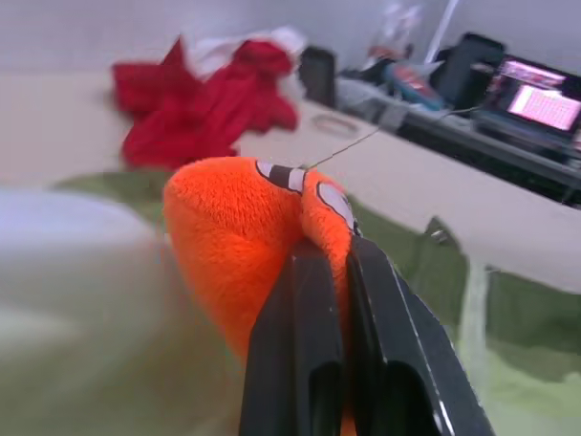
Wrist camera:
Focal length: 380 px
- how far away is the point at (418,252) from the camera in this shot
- 30.3 cm.
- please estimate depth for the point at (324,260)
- 7.5 cm.
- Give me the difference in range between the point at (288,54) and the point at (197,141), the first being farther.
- 18.2 cm.
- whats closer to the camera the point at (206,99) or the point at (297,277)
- The point at (297,277).
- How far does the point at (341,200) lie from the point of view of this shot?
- 10.1 cm.
